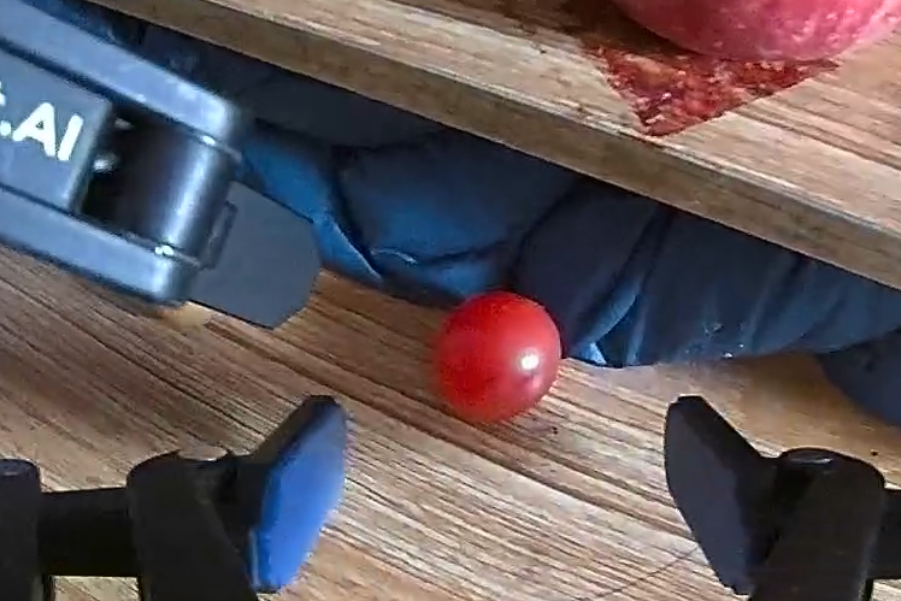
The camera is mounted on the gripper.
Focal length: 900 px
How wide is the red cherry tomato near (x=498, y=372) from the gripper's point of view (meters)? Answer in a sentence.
To grasp the red cherry tomato near (x=498, y=372), the gripper must open about 0.025 meters.

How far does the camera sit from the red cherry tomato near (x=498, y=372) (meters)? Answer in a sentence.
The camera is separated from the red cherry tomato near (x=498, y=372) by 0.172 meters.

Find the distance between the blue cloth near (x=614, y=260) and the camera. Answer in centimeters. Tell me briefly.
The depth of the blue cloth near (x=614, y=260) is 17.6 centimeters.

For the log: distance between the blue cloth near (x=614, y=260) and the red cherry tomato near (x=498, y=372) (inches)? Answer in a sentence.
Taking depth into account, the blue cloth near (x=614, y=260) and the red cherry tomato near (x=498, y=372) are 1.2 inches apart.

